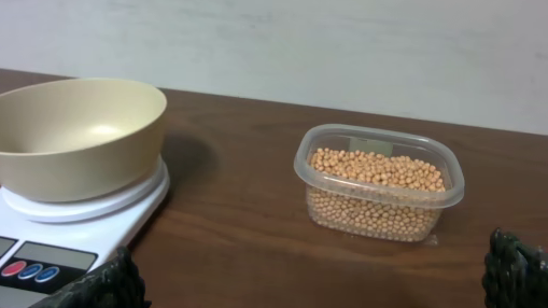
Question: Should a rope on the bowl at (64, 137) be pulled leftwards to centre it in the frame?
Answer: no

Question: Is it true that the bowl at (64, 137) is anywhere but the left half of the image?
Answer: no

